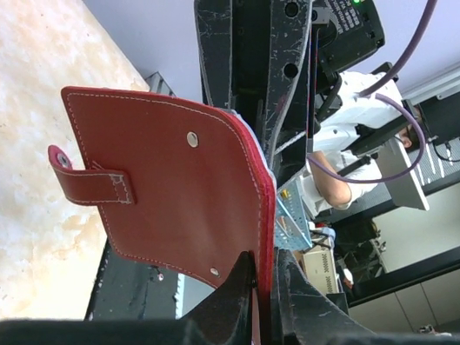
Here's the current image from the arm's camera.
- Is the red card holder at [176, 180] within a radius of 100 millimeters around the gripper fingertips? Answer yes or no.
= Yes.
